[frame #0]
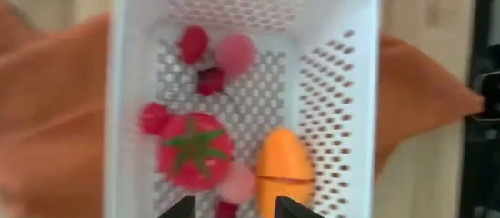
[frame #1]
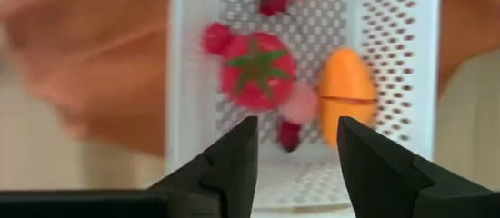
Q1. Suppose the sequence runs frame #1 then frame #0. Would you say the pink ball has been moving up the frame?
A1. no

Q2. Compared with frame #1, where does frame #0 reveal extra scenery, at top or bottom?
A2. top

